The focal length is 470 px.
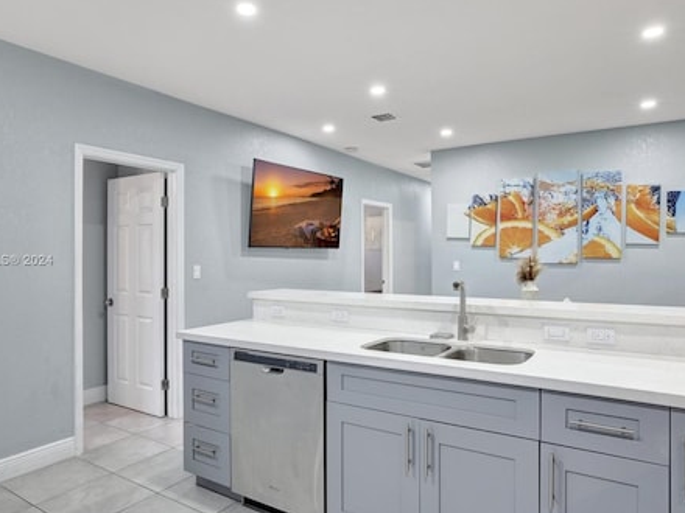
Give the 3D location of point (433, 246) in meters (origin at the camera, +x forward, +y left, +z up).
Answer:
(5.81, -1.14, 0.12)

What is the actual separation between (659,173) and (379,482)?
4266 millimetres

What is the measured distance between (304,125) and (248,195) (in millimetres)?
908

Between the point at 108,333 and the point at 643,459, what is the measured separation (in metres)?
4.31

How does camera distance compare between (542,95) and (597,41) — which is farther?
(542,95)

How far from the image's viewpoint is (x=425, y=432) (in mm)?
1921

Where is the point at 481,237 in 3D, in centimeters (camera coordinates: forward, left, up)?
(547, -164, 23)

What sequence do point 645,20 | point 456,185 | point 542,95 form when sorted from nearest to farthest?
point 645,20, point 542,95, point 456,185

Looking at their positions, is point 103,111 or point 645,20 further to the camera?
point 103,111

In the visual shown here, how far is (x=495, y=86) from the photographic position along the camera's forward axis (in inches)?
142

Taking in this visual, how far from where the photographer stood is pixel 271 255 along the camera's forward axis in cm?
491

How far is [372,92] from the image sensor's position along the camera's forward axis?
12.4 ft

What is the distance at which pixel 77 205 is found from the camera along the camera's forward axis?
3.26 metres

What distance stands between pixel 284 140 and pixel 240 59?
194 centimetres

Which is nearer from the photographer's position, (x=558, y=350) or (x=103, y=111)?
(x=558, y=350)

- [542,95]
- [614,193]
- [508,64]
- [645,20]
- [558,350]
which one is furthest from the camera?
[614,193]

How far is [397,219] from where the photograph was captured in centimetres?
751

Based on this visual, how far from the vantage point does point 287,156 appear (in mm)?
5119

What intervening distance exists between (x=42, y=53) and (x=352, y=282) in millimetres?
4091

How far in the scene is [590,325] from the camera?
218cm

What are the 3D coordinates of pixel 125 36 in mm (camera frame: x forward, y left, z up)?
(2836, 1298, 1316)

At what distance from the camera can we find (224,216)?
4.37 m

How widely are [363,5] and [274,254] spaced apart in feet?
9.64
